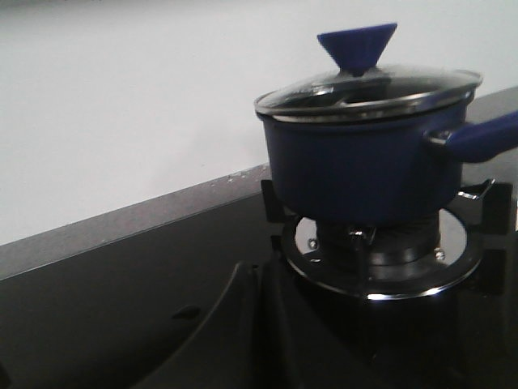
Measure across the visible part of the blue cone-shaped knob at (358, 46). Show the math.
Real size ≈ 3.5 cm
Edge pixels: (356, 28), (363, 73)
Size in pixels = √((363 − 356)² + (73 − 28)²) = 46 px
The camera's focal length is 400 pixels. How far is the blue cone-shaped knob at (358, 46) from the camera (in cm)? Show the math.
Depth = focal length × real size / size in pixels = 400 × 3.5 / 46 = 30.4 cm
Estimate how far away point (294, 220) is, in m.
0.42
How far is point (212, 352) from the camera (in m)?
0.07
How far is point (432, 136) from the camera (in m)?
0.26
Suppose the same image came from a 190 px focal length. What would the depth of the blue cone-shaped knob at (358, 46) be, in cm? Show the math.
Depth = focal length × real size / size in pixels = 190 × 3.5 / 46 = 14.5 cm
